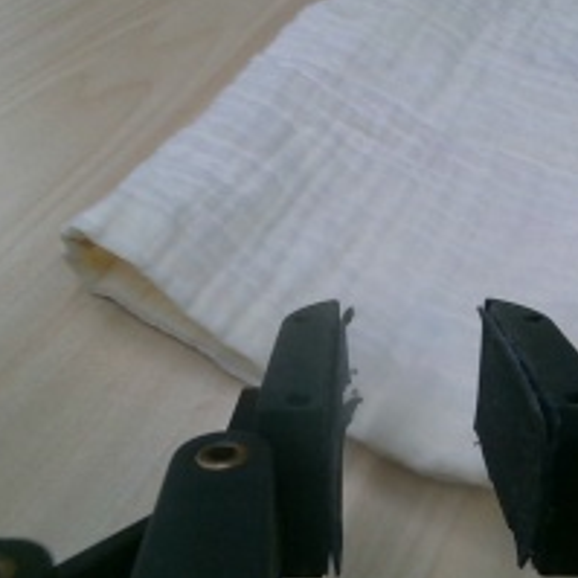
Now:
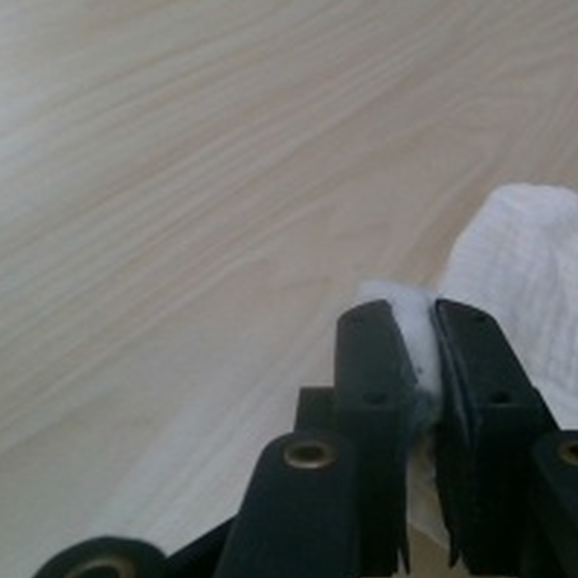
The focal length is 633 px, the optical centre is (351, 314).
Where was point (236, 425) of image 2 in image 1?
[45, 214]
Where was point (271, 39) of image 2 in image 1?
out of view
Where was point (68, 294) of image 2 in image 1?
out of view
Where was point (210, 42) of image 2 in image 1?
out of view
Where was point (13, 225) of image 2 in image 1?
out of view
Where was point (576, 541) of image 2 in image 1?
on the gripper
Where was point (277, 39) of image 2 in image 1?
out of view
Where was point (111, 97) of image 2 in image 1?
out of view
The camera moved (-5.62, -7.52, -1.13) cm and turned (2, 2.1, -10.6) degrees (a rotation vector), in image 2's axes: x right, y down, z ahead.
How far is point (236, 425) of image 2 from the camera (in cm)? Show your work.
Match in image 1: (45, 214)
Lens distortion: small
Without the rotation = (45, 214) rotated by (-2, -2.1, 10.6) degrees = (40, 178)
Disparity in y = 178 - 425 = -247 px
Pixels from centre = 178 - 314 = -136 px
Depth = (focal length · move down - pixels from centre · move ahead) / disparity = (633 · (-7.52) - (-136) · (-1.13)) / (-247) = (-4760.16 - 153.68) / (-247) = -4913.84 / (-247) = 19.9 cm
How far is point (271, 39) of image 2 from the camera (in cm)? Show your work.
Match in image 1: out of view, so can't triangulate
Depth by eye ≈ 31.6 cm
